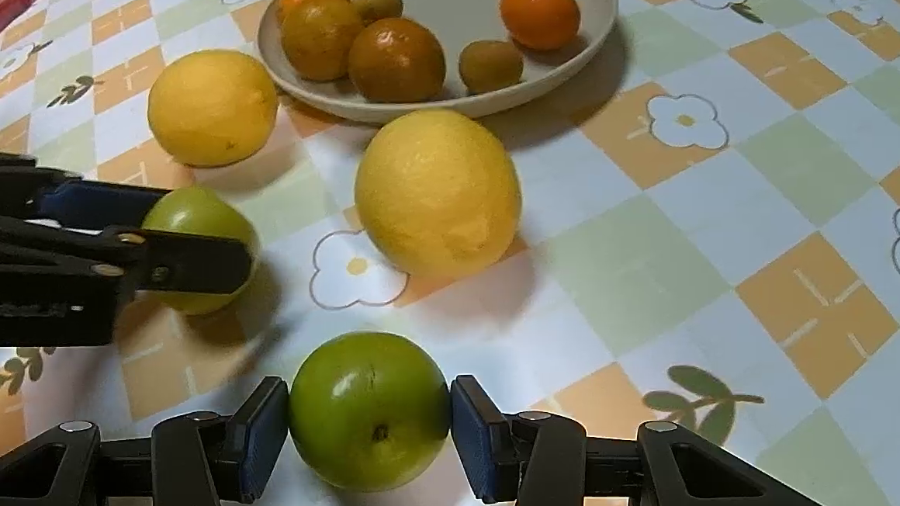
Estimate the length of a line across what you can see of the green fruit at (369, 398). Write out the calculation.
Physical size ≈ 3.9 cm
Edges: (369, 332), (369, 490)
Size in pixels = 490 - 332 = 158 px
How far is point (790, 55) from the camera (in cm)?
24.8
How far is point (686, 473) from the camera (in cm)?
7.5
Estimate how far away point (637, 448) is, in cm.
8.5
